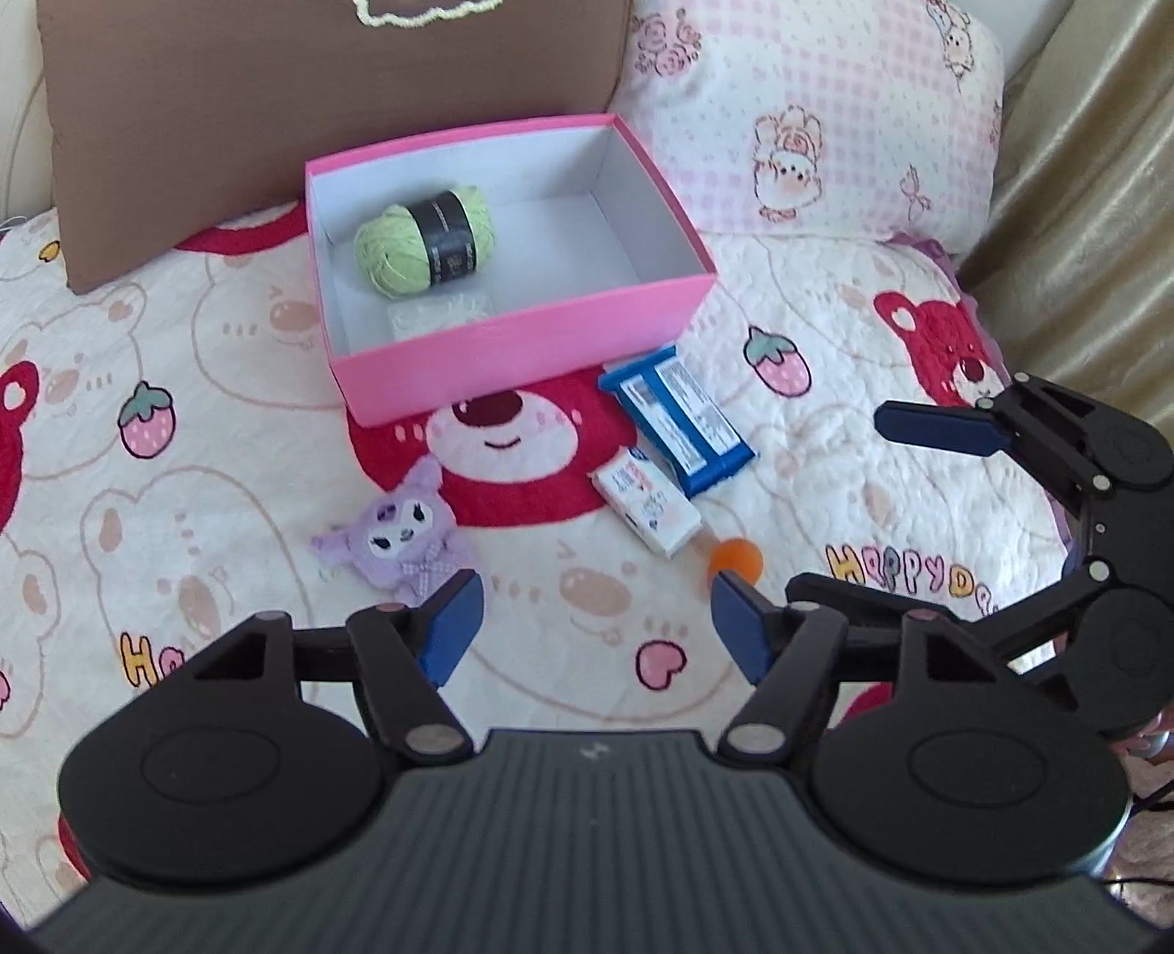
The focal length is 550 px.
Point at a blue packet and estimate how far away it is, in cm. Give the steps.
Pixel: (658, 392)
Edge pixels: (634, 362), (722, 480)
Size in pixels = √((722 − 634)² + (480 − 362)²) = 147 px
Actual size ≈ 12.1 cm
Depth = focal length × actual size ÷ size in pixels = 550 × 12.1 ÷ 147 = 45.3 cm
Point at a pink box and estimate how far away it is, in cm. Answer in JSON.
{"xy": [601, 269], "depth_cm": 49.9}
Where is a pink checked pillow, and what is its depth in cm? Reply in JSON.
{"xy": [784, 117], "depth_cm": 48.3}
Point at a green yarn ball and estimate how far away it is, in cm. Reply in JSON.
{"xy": [389, 243], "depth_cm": 38.6}
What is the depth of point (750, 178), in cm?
51.1
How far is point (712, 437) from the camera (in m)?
0.437
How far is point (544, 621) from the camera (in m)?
0.364
